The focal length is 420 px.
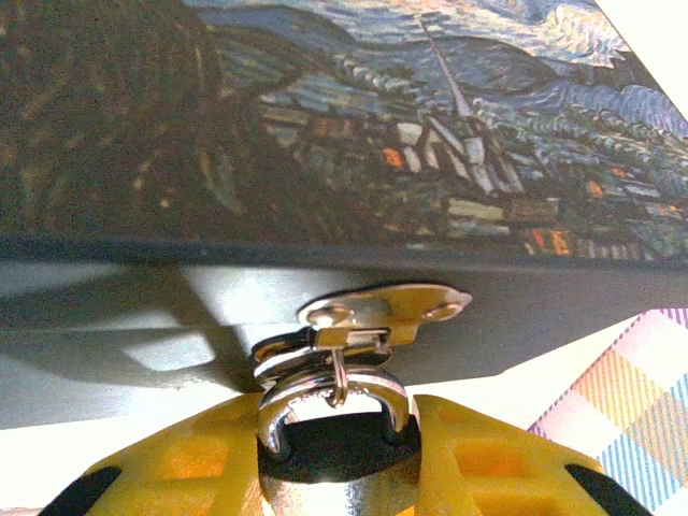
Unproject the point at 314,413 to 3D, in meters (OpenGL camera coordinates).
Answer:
(-0.004, -0.026, -0.072)

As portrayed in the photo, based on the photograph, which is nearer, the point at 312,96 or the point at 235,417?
the point at 312,96

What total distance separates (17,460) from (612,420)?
2.420 ft

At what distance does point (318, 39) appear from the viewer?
2.56 inches

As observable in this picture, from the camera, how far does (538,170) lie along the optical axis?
6.6 cm

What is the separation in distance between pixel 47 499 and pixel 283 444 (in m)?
0.278

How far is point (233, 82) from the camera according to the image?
2.18 inches

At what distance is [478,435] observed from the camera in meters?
0.072

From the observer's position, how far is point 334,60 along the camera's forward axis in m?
0.064

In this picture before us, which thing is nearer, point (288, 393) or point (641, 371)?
point (288, 393)

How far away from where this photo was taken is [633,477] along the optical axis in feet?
1.985

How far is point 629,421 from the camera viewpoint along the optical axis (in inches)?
24.64

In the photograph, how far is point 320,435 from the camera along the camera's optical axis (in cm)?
7.3

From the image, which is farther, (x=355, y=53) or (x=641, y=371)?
(x=641, y=371)

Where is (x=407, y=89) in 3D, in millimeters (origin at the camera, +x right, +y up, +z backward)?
(11, 26, -65)

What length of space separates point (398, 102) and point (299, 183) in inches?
0.92

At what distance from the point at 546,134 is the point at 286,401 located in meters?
0.063
